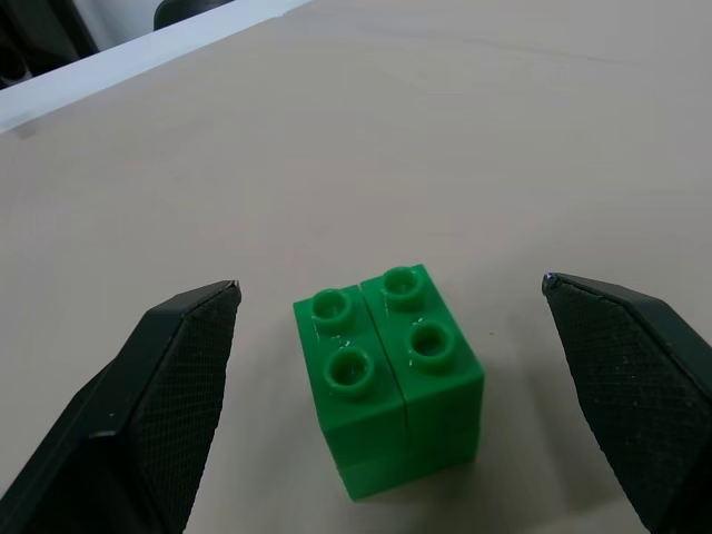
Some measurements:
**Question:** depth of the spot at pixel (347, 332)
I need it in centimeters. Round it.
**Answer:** 10 centimeters

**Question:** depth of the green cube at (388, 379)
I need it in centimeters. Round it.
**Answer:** 9 centimeters

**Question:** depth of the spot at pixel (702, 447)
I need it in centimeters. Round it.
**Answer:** 6 centimeters

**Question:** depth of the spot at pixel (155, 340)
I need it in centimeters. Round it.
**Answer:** 7 centimeters

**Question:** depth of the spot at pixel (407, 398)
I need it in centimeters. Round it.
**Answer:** 8 centimeters

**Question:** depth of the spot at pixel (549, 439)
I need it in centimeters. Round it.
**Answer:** 10 centimeters

